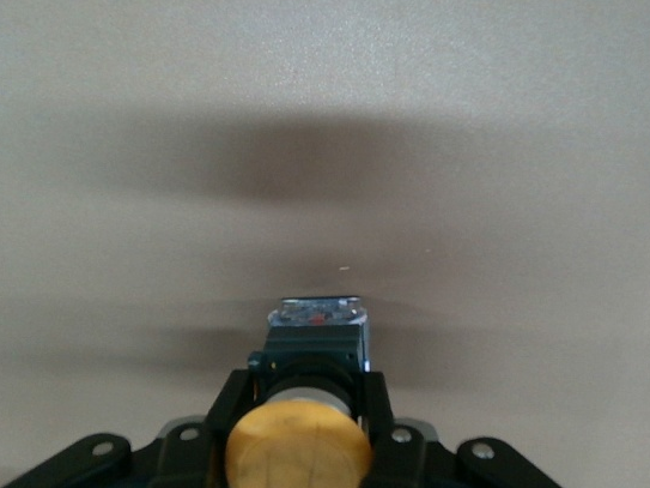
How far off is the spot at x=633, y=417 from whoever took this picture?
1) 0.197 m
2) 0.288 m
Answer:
1
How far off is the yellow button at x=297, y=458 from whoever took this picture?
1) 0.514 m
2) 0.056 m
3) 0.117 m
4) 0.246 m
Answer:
3
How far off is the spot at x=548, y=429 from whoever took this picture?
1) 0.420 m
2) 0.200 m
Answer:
2
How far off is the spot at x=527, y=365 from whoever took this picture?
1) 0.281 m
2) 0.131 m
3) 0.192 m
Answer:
3
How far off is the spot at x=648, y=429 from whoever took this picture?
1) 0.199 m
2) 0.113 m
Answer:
1
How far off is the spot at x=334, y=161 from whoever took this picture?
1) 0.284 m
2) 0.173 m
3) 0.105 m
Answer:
2
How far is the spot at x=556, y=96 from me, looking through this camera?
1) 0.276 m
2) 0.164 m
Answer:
2
